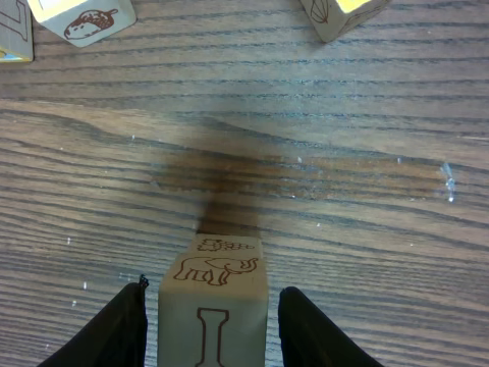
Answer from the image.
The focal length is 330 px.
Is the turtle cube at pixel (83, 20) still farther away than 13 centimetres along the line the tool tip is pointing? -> Nope
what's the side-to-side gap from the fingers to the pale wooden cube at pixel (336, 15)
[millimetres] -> About 40 millimetres right, I think.
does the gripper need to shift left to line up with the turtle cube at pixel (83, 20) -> Yep
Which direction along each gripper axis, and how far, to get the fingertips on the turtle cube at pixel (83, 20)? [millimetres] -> The gripper should go 54 millimetres left, 75 millimetres up and 69 millimetres forward.
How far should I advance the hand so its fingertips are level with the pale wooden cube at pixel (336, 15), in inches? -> Estimated 2 inches.
